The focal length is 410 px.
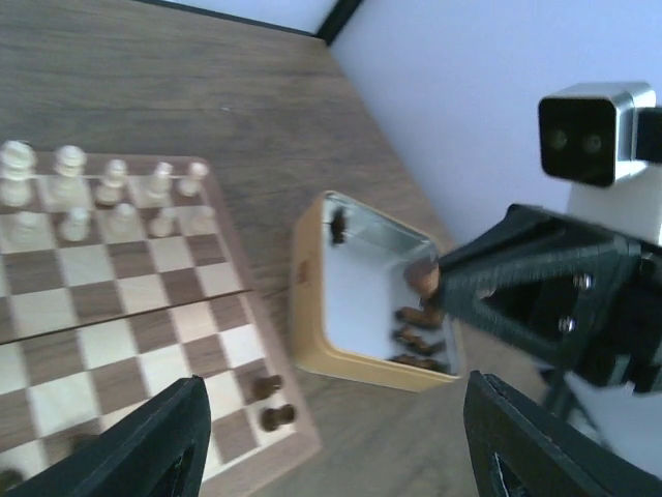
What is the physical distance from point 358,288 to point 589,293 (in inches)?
12.19

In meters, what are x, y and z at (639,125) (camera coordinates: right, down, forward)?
(0.130, -0.054, 0.171)

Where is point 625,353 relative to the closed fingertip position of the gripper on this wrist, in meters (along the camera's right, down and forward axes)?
(0.128, 0.010, 0.083)

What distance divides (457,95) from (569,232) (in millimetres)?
547

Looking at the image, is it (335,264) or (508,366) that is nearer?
(335,264)

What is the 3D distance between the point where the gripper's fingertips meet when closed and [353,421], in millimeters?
315

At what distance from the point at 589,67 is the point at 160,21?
0.565 m

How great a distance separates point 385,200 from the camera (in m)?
0.601

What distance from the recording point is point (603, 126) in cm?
17.8

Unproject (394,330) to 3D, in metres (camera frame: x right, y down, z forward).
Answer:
(0.070, 0.092, 0.476)

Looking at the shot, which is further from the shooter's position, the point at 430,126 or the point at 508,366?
the point at 430,126

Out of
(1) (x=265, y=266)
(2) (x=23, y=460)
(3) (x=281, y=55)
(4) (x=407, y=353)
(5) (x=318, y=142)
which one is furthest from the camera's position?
(3) (x=281, y=55)

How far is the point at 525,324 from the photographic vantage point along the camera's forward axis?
195mm

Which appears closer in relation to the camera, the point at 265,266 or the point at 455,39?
the point at 265,266

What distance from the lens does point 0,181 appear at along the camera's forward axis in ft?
0.869

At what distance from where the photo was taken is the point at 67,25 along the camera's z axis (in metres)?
0.410

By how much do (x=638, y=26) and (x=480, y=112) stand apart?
0.214m

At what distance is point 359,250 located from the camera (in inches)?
19.86

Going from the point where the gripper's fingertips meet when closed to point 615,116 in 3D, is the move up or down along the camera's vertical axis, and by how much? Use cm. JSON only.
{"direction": "up", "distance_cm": 9.3}

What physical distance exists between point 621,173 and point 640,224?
2.8 cm

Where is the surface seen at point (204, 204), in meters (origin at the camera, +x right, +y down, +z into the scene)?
(-0.120, -0.043, 0.371)

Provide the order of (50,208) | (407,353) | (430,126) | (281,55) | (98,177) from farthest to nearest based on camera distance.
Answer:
(430,126) > (281,55) > (407,353) > (98,177) > (50,208)

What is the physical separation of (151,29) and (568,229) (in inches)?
20.08

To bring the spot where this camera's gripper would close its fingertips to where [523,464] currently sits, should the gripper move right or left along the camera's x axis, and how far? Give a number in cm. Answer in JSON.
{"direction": "right", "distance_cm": 3.1}

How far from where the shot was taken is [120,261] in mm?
300

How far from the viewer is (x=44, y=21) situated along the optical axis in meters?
0.396

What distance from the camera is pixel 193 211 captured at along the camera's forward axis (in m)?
0.360
